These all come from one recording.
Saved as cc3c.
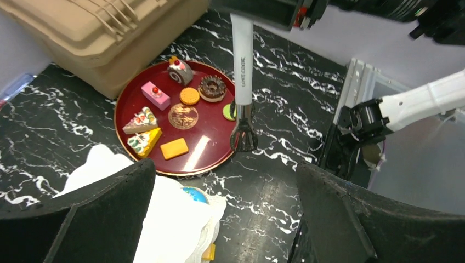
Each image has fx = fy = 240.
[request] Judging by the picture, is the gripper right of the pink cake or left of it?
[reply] right
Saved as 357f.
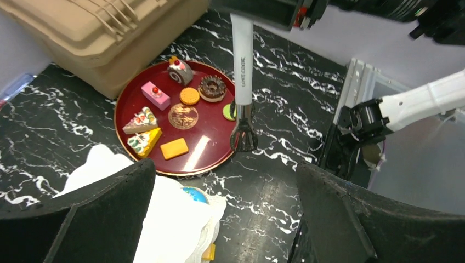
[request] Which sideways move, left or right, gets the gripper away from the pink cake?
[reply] right
